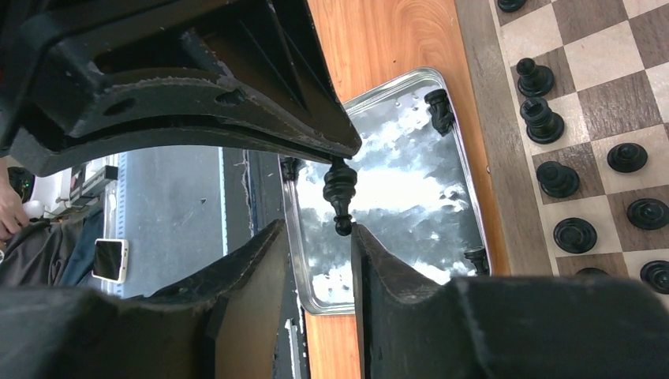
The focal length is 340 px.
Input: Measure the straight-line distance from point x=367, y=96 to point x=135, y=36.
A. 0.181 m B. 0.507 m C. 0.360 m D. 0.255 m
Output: D
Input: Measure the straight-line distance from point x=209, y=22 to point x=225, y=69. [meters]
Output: 0.016 m
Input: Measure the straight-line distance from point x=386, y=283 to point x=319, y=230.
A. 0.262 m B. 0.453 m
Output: A
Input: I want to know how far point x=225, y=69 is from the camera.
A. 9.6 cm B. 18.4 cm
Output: A
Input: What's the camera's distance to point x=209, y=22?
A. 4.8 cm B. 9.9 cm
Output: B
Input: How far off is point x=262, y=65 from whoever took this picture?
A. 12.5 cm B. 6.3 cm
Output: A
